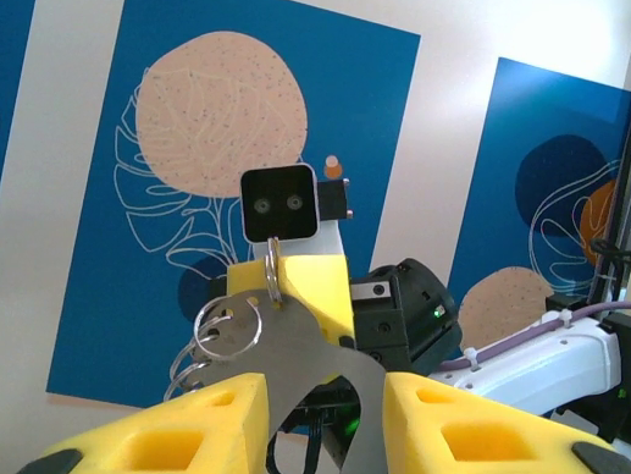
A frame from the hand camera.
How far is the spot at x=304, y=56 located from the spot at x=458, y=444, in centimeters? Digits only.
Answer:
66.9
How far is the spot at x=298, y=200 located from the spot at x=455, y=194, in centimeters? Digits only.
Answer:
50.9
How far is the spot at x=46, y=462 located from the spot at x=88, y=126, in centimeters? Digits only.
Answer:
67.8
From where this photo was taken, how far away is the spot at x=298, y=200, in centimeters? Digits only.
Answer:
26.2
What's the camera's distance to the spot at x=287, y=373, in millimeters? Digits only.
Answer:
171
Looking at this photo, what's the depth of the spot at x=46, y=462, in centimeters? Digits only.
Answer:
6.3
